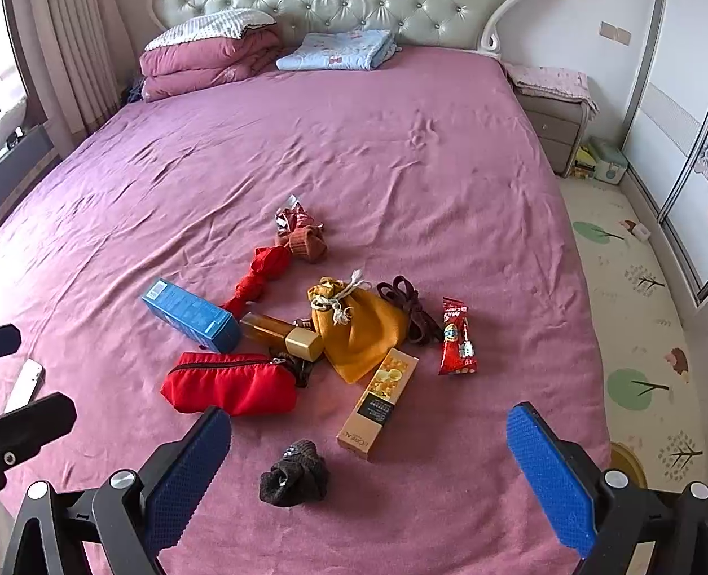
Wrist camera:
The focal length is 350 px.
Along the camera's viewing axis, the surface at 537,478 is 8.1 cm out.
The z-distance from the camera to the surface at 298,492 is 28.4 cm.
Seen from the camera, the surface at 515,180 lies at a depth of 64.7 cm.
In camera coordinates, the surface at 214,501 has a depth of 31.2 cm.
